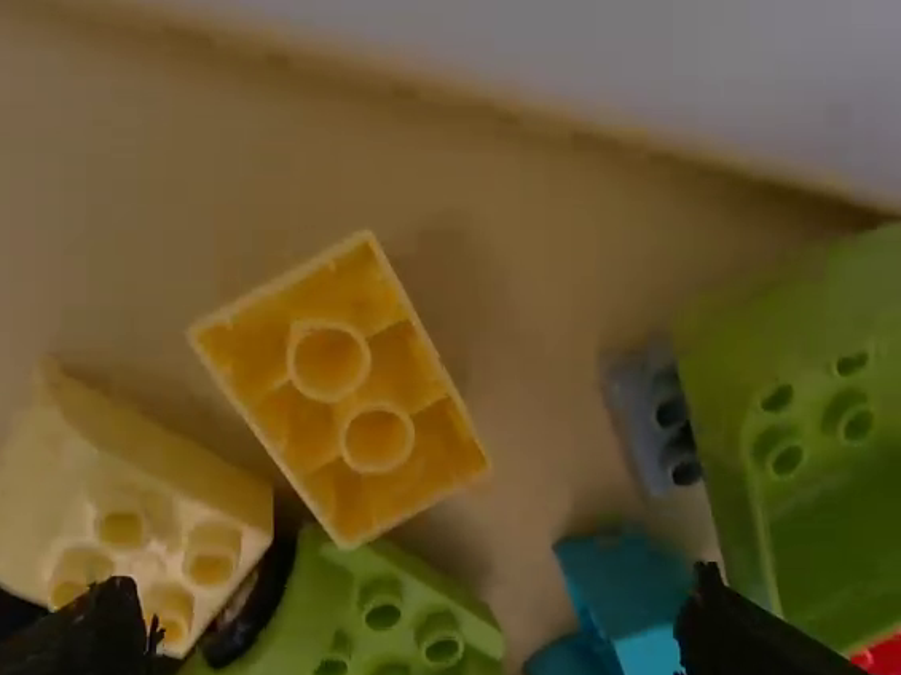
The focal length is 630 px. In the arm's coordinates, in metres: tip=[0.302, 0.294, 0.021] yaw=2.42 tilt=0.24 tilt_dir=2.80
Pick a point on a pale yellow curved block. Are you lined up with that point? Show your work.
Pale yellow curved block: at (120, 509)
Spot straight below the gripper: (385, 543)
Gap right in the image ≈ -0.046 m
Gap up in the image ≈ 0.006 m
Image right, in the arm's axes = (cos(yaw), sin(yaw)) = (cos(2.42), sin(2.42)) = (-0.751, 0.661)
Image up, in the arm's axes = (-sin(yaw), cos(yaw)) = (-0.661, -0.751)
Move = gap right · image right + gap up · image up = -0.046 · (-0.751, 0.661) + 0.006 · (-0.661, -0.751) = (0.031, -0.035) m
New position = tip + move = (0.302, 0.294) + (0.031, -0.035) = (0.333, 0.259) m
Length of the move = √(0.031² + (-0.035)²) = 0.047 m
Lined up (within 0.02 m)? 0.047 ≥ 0.02, so no
